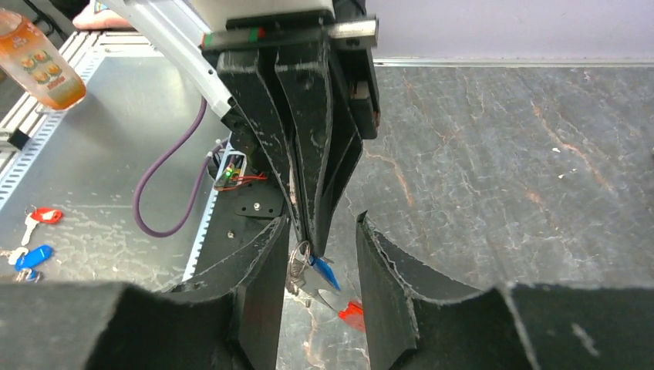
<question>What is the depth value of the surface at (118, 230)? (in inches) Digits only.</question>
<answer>19.0</answer>
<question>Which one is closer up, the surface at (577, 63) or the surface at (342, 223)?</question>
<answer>surface at (342, 223)</answer>
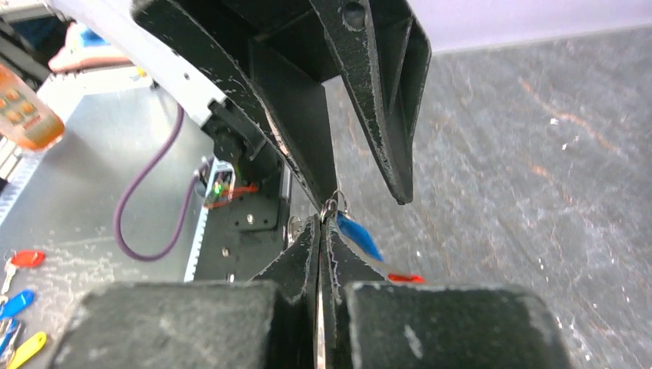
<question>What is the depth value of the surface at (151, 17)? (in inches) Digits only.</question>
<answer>4.8</answer>
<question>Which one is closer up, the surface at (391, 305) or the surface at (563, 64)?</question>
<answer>surface at (391, 305)</answer>
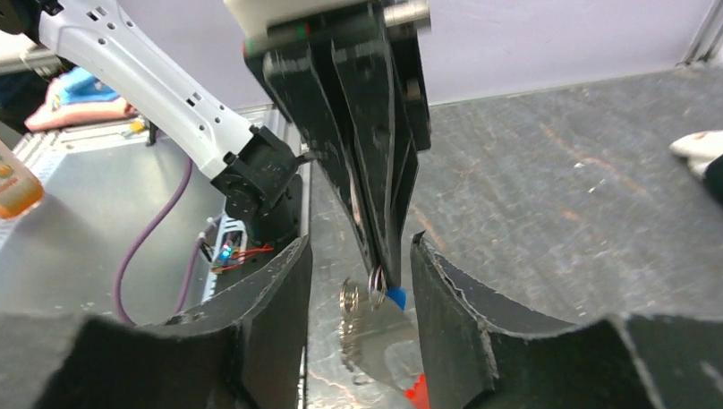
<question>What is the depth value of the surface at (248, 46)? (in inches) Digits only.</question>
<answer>6.3</answer>
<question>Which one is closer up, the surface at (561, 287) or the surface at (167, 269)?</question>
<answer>surface at (561, 287)</answer>
